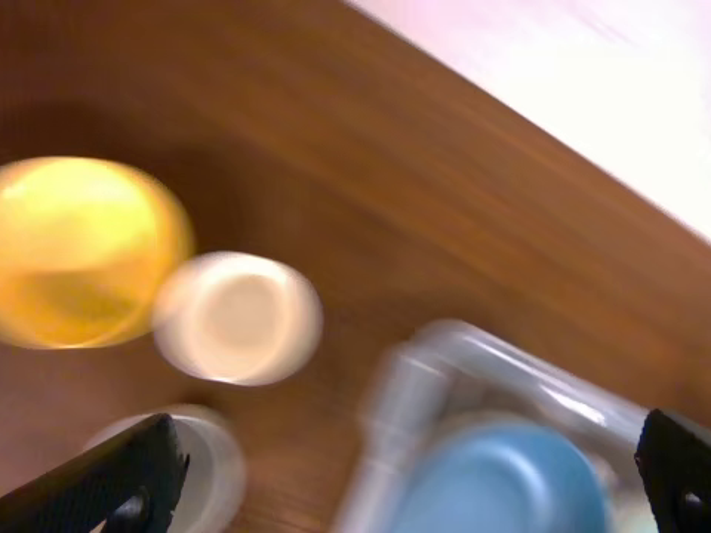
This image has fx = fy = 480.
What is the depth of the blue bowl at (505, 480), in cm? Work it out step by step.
True span ≈ 14.5 cm
Opposite edges: (409, 477), (596, 477)
Apparent span = 596 − 409 = 187 px
Distance from the camera = focal length × true span ÷ apparent span = 480 × 14.5 ÷ 187 = 37.2 cm
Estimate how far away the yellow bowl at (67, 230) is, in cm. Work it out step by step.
True span ≈ 12.2 cm
Opposite edges: (67, 157), (67, 347)
Apparent span = 347 − 157 = 190 px
Distance from the camera = focal length × true span ÷ apparent span = 480 × 12.2 ÷ 190 = 30.8 cm
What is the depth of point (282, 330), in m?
0.310
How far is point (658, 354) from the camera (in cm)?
46.9
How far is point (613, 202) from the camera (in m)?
0.467
